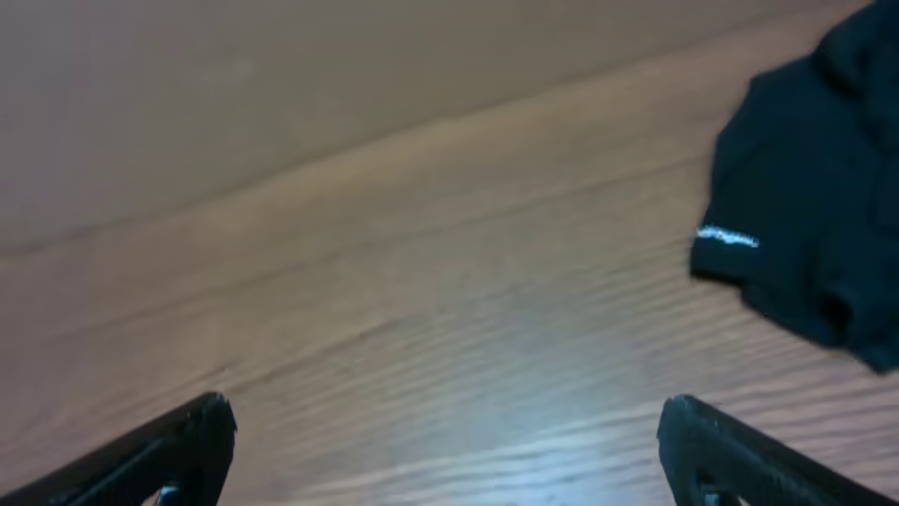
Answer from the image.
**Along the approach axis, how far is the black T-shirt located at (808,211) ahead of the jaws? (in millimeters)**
About 253 mm.

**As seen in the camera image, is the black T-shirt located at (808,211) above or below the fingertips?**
The black T-shirt located at (808,211) appears above the fingertips in the camera image.

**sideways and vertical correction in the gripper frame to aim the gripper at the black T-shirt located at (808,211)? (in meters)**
Move the gripper 0.273 m to the right and 0.043 m down.

